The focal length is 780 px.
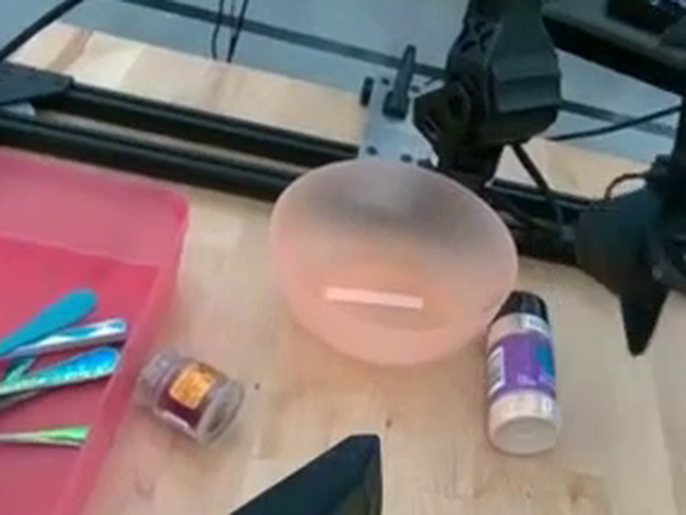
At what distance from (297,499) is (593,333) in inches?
21.64

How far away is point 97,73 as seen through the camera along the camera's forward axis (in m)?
0.733

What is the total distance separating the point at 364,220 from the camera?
1.974 ft

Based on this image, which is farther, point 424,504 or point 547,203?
point 547,203

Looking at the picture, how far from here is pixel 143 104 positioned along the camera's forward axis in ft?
2.259

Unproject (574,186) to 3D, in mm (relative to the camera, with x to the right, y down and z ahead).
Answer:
(217, -67, 716)

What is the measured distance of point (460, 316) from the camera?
0.558m

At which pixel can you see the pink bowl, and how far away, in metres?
(391, 261), 0.603 metres

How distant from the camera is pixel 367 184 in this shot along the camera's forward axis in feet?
1.966

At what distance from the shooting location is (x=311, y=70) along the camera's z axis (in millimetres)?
2394

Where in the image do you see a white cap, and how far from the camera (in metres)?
(523, 431), 0.490 metres

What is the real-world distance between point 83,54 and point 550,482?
55.3 centimetres

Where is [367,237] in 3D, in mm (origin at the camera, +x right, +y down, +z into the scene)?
(20, -15, 602)

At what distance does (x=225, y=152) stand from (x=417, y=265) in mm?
194

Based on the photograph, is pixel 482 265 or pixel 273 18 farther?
pixel 273 18

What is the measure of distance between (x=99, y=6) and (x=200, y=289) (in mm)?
2127

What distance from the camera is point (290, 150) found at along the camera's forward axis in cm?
67.8

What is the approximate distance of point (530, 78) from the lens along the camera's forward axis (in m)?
0.558

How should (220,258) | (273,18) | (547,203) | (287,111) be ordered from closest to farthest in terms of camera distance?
1. (220,258)
2. (547,203)
3. (287,111)
4. (273,18)
